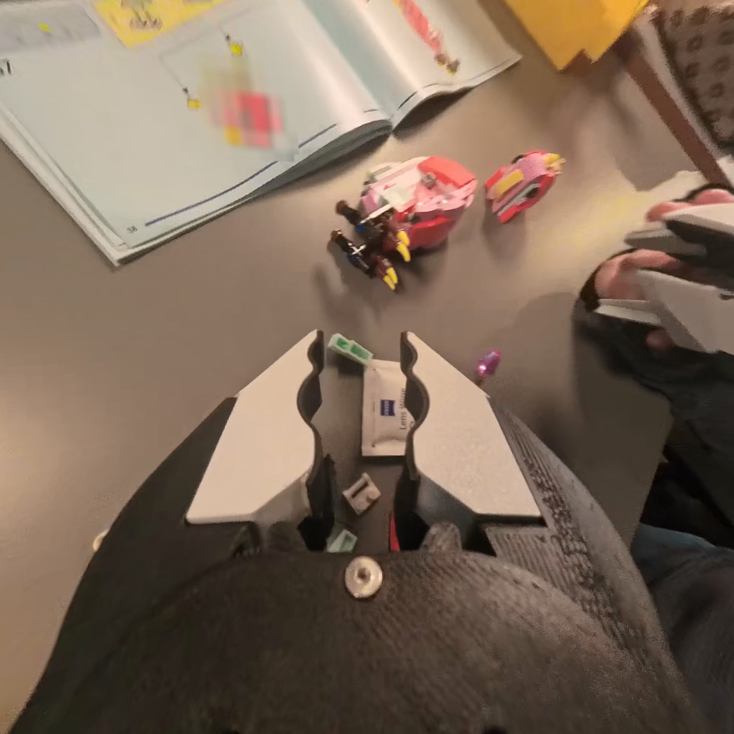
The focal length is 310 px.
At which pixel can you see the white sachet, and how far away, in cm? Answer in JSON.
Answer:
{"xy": [387, 409], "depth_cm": 18.0}

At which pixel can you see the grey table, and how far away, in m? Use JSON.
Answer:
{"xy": [119, 357], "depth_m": 0.139}

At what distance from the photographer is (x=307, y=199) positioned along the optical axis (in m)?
0.19

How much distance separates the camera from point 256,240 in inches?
6.74

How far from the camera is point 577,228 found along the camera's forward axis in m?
0.28

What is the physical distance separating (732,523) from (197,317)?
0.65 meters

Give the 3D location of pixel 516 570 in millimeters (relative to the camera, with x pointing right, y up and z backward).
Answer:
(25, -34, -51)

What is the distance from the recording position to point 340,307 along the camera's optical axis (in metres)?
0.18

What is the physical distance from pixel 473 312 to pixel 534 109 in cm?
22.9

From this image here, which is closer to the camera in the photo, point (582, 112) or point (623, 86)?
point (582, 112)

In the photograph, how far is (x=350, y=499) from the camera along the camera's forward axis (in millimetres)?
161

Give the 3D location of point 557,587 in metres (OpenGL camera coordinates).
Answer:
(0.032, -0.038, -0.052)

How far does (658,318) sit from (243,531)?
0.629 feet

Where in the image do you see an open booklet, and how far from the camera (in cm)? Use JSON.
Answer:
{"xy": [179, 119], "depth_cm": 16.4}

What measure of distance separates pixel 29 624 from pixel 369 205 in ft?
0.79

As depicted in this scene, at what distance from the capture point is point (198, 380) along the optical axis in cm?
14.9

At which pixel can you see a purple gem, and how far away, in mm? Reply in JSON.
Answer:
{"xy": [488, 363], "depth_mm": 208}

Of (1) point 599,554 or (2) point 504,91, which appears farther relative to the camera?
(2) point 504,91

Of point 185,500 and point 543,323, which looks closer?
point 185,500

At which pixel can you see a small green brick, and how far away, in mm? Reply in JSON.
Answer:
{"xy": [349, 353], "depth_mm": 170}

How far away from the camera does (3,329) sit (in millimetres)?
126

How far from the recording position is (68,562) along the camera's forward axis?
4.76 inches
